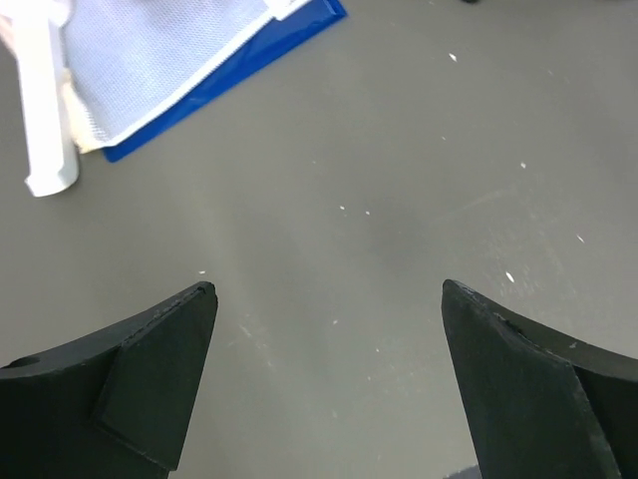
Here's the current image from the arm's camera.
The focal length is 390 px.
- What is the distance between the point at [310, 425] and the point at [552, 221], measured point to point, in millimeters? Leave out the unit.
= 252
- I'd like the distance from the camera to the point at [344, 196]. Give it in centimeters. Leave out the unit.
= 32.3
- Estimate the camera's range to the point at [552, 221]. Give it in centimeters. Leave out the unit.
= 30.5
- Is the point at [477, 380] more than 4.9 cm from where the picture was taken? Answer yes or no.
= Yes
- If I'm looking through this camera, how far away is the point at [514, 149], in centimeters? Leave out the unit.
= 31.2
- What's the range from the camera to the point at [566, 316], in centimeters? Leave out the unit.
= 29.8
